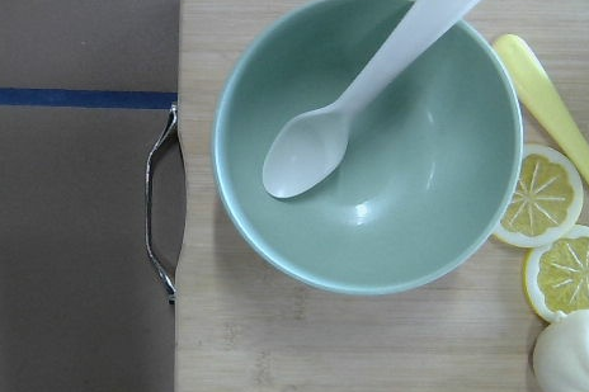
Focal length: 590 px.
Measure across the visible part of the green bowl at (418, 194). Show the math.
Real span ≈ 13.6 cm
Edge pixels: (232, 75), (502, 213)
Span in the image = √((502 − 232)² + (213 − 75)²) = 303 px
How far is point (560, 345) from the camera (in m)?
0.320
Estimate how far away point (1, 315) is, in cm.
35.7
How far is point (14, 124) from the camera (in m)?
0.351
